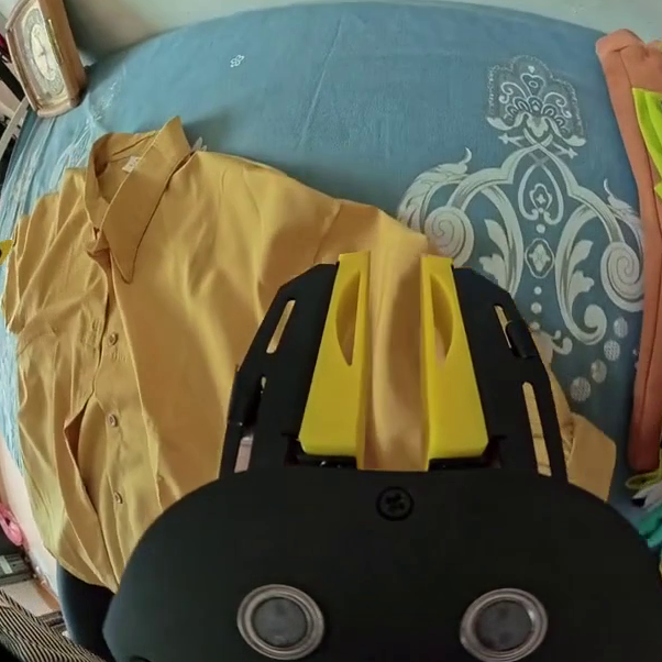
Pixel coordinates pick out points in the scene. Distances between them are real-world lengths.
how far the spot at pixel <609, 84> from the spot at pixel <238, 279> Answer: Roughly 16.6 inches.
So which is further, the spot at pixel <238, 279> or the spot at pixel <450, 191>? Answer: the spot at pixel <238, 279>
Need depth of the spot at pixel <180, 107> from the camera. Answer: About 13.3 inches.
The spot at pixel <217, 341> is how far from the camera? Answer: 11.0 inches or so.
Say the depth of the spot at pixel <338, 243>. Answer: About 9.3 inches from the camera.
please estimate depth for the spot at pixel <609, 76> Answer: I'd estimate 5.7 inches.
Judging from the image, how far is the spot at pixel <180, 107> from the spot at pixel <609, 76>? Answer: roughly 21.0 inches
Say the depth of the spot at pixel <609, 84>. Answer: Estimated at 5.9 inches.
